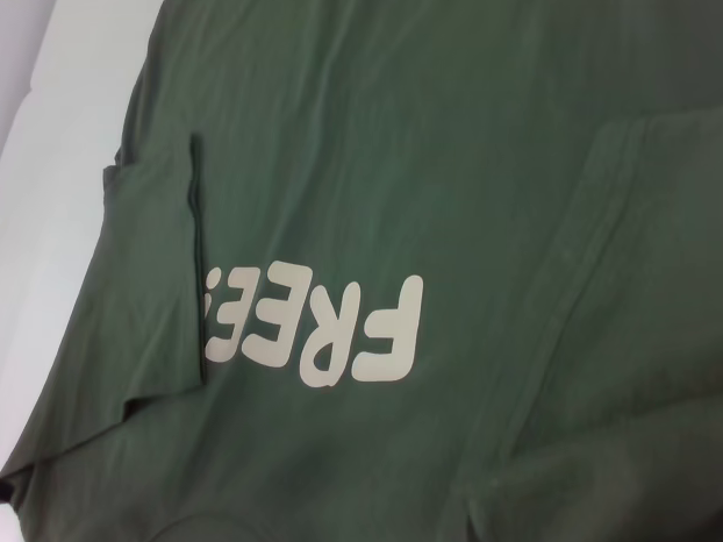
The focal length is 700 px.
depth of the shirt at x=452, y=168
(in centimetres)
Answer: 30.5 cm or so.
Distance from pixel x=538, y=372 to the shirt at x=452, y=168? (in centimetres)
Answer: Estimated: 10.2 cm.
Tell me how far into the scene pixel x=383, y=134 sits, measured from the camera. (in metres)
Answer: About 0.345 m from the camera.
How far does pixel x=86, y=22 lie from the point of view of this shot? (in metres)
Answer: Approximately 0.732 m.
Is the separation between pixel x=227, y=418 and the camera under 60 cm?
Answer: Yep
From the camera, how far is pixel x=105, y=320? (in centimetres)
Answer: The depth is 48.0 cm.
